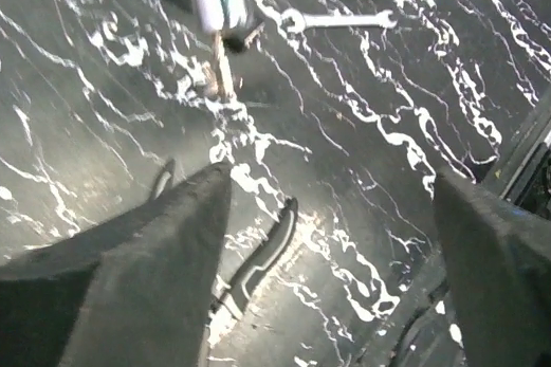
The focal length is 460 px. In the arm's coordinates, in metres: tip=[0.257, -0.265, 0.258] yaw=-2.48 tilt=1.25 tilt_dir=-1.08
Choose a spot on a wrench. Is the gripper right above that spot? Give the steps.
Wrench: pixel (381, 20)
Spot straight below the gripper: (188, 232)
Error right in the image ≈ 0.180 m
Error up in the image ≈ 0.234 m
Image right, in the arm's axes = (cos(yaw), sin(yaw)) = (cos(-2.48), sin(-2.48)) = (-0.789, -0.614)
Image up, in the arm's axes = (-sin(yaw), cos(yaw)) = (0.614, -0.789)
Move = error right · image right + error up · image up = 0.180 · (-0.789, -0.614) + 0.234 · (0.614, -0.789) = (0.002, -0.295) m
New position = tip + move = (0.257, -0.265) + (0.002, -0.295) = (0.259, -0.560) m
Distance to move = √(0.002² + (-0.295)²) = 0.295 m
Lined up (within 0.02 m)? 0.295 ≥ 0.02, so no
